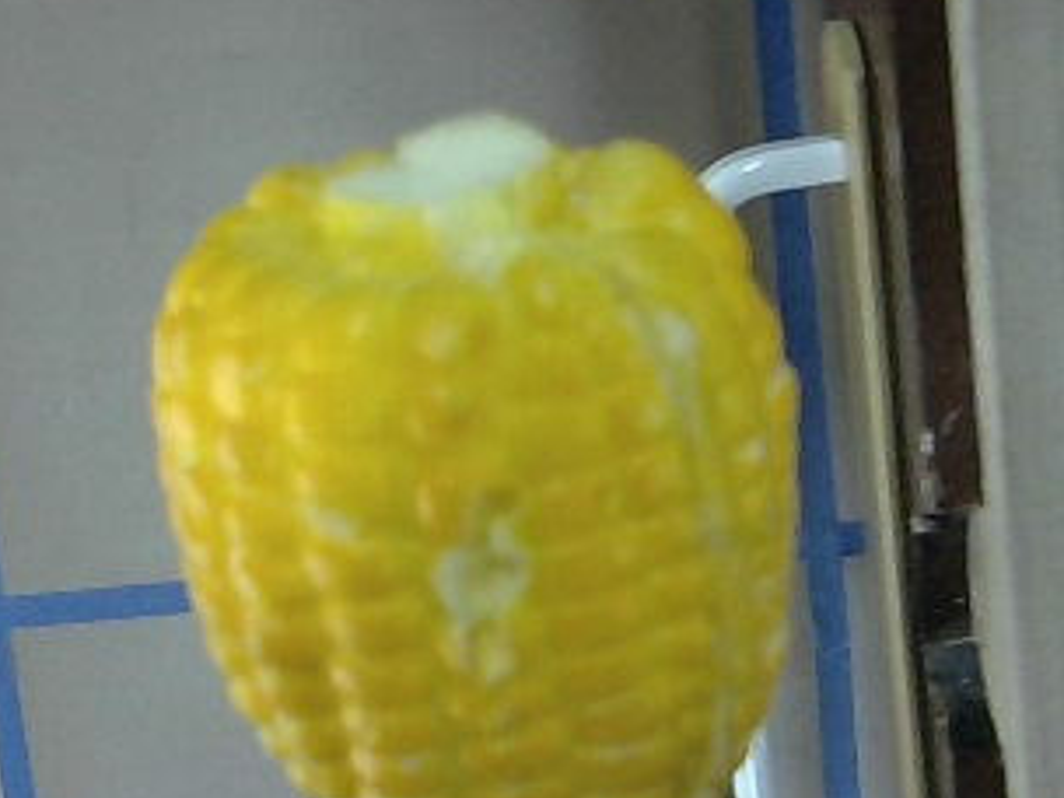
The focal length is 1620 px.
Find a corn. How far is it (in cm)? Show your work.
Position in the image: (481, 386)
Edges: (194, 591), (785, 591)
Apparent size = 785 - 194 = 591 px
Actual size: about 4.7 cm
Distance from the camera = focal length * actual size / apparent size = 1620 * 4.7 / 591 = 12.9 cm
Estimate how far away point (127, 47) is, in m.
0.45
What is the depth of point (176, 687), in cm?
48.2
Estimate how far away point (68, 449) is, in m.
0.47
